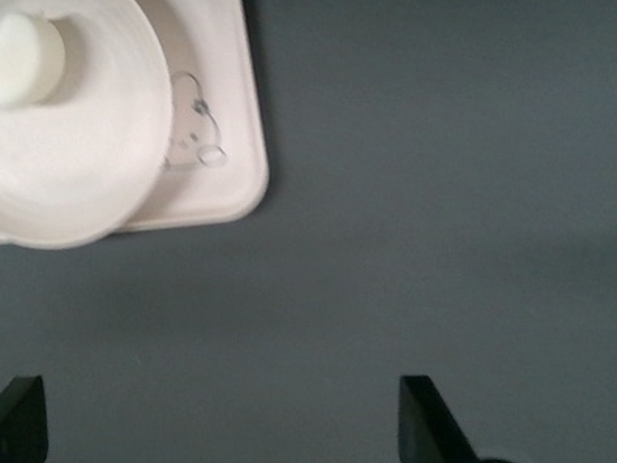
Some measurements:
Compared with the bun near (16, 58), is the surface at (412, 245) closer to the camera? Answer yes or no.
no

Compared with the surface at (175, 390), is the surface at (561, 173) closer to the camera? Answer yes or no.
yes

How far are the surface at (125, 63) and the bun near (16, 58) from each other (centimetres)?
around 6.7 cm

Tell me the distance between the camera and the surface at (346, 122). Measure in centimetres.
around 37.9 cm

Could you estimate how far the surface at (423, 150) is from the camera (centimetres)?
around 38.0 cm

